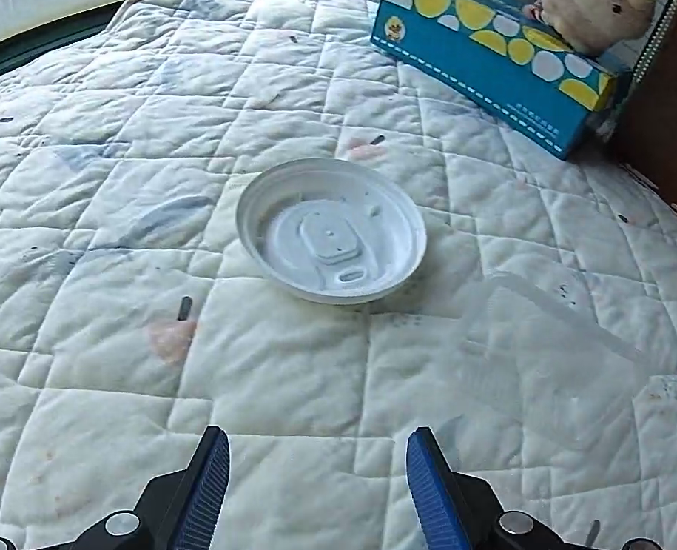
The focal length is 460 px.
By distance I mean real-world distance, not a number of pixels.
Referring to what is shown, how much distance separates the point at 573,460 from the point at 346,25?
1.456ft

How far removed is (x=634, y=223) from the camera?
0.317m

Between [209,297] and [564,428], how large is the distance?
18.1 centimetres

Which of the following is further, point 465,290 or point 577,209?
point 577,209

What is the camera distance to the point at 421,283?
0.233m

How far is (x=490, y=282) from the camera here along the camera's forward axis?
0.793ft

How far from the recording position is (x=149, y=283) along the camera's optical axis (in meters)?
0.204

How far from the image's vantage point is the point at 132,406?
6.52 inches

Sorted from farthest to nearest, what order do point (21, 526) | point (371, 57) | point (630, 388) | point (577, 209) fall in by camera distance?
point (371, 57) → point (577, 209) → point (630, 388) → point (21, 526)

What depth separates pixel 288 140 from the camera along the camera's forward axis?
0.293m

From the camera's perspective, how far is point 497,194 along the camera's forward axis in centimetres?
29.4

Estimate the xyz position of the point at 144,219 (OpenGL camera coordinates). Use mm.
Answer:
(-104, 32, -230)

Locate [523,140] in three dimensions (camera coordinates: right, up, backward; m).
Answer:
(0.156, 0.116, -0.352)

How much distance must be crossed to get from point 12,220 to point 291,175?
0.166m

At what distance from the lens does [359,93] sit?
34.8 centimetres

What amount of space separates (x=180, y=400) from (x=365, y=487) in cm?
8.2

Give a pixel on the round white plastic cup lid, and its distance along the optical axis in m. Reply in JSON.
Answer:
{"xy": [331, 232], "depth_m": 0.235}

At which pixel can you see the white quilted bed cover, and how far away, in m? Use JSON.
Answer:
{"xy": [18, 263], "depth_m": 0.197}

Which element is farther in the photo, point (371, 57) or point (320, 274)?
point (371, 57)
